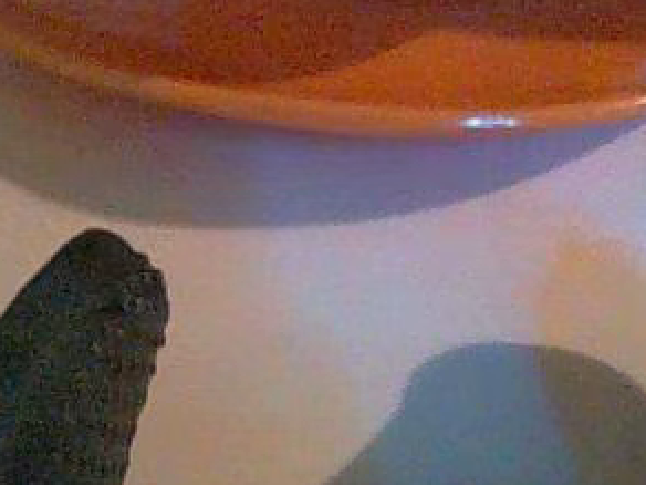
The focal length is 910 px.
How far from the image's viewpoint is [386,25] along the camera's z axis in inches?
6.04

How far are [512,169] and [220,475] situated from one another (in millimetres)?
67

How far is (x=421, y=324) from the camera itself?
120 mm

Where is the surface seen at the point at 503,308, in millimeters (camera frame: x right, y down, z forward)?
(25, 9, 122)

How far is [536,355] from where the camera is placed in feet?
0.380

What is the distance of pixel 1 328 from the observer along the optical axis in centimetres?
8.0

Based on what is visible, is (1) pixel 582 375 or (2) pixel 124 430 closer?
(2) pixel 124 430

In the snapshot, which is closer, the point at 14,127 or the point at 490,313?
the point at 490,313

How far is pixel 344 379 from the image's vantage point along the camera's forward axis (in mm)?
115

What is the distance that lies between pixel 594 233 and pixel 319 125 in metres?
0.043

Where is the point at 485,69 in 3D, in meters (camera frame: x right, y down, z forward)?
(0.027, -0.028, 0.146)

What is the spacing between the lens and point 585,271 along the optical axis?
12.6 centimetres

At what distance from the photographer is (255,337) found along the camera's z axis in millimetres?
119

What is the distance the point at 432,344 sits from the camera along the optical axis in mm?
118

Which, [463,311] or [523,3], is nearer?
[463,311]

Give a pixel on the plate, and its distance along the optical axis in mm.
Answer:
[381,25], 153 mm

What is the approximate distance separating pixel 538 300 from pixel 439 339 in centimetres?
1.6

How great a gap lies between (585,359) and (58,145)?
8.9 centimetres
